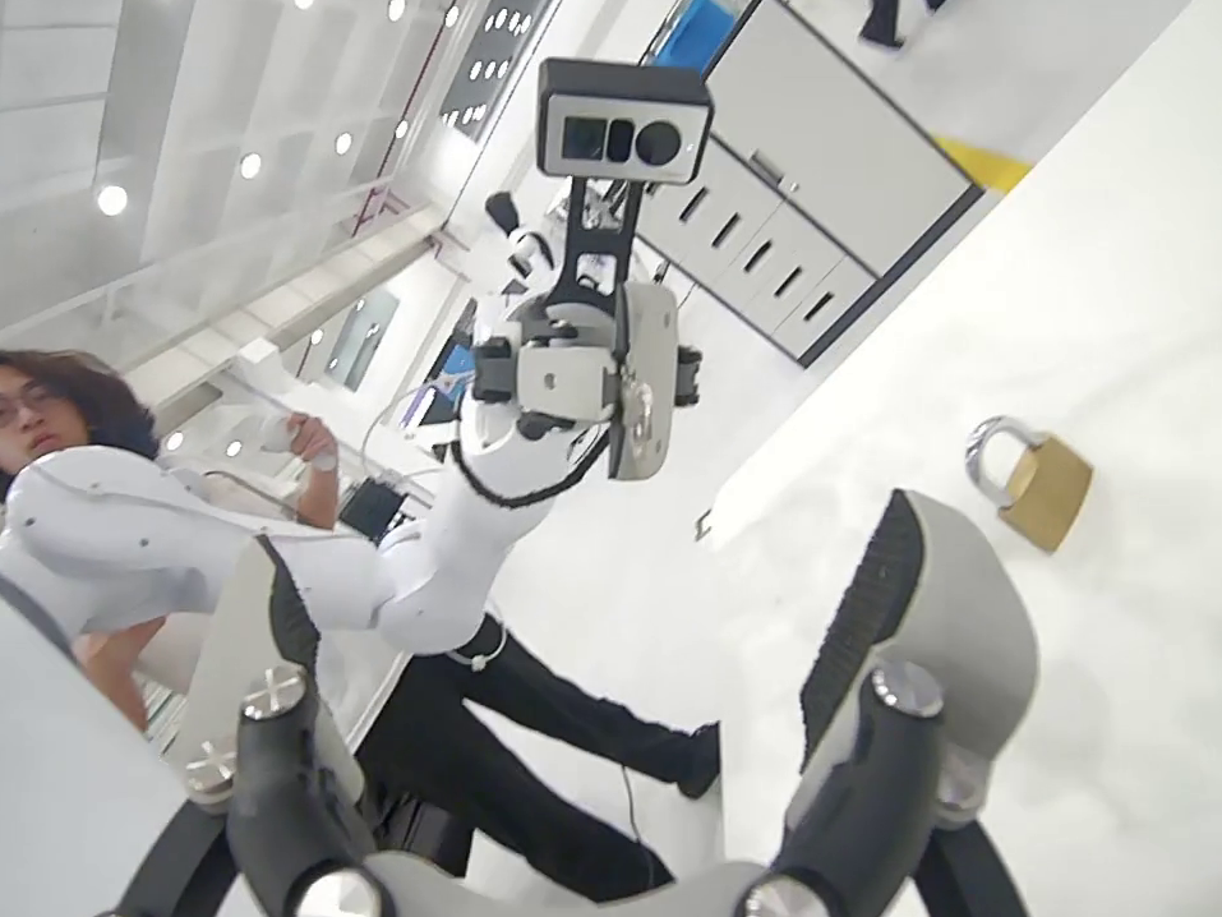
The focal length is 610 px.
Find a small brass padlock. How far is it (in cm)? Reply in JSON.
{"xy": [1042, 478], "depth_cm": 26.5}
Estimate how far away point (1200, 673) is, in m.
0.192
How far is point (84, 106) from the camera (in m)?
3.161
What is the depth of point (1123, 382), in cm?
28.0
